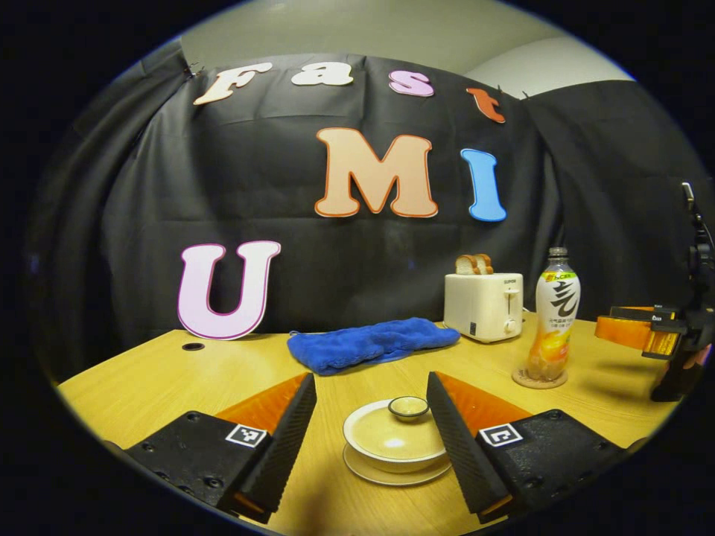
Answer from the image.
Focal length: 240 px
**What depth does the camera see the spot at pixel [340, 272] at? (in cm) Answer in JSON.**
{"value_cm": 65}

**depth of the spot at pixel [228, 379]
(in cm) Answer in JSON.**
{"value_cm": 29}

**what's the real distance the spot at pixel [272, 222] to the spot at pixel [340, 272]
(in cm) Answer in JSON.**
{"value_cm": 25}

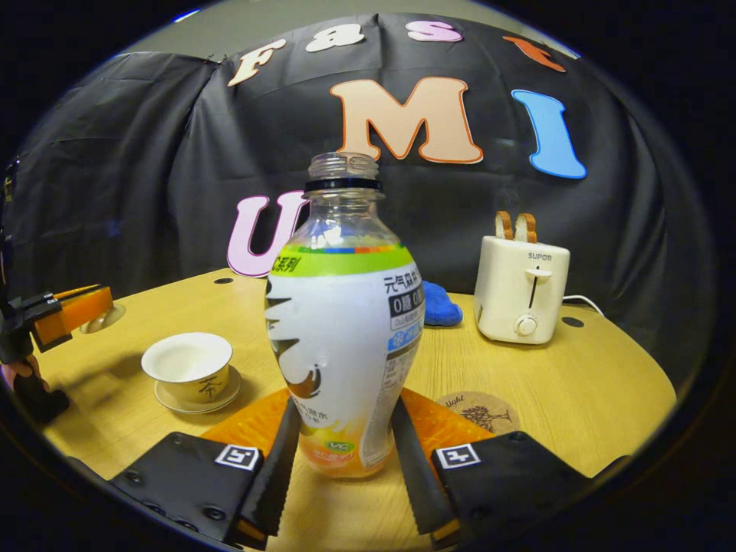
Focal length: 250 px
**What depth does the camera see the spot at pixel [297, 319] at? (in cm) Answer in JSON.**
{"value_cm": 7}

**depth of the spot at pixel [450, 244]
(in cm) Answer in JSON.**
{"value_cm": 61}

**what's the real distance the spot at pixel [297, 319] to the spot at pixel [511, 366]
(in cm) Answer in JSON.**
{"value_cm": 33}

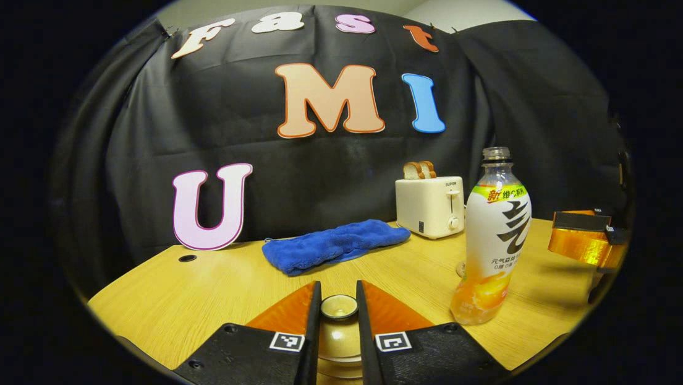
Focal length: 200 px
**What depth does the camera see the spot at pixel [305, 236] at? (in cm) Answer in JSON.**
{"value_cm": 44}

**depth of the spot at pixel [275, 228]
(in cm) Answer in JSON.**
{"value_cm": 62}

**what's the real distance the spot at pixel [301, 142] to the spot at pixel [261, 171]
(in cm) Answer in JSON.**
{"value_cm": 17}

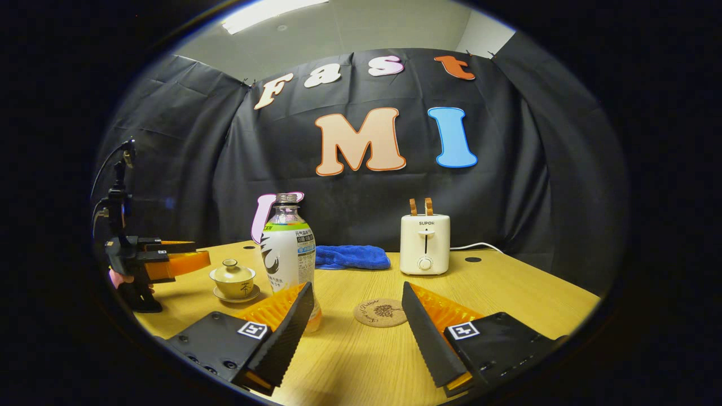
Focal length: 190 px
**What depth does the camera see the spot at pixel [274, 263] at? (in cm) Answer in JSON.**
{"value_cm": 17}

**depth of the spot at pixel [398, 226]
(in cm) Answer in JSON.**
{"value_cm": 73}

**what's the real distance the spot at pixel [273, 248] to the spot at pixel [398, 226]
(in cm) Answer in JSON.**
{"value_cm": 61}

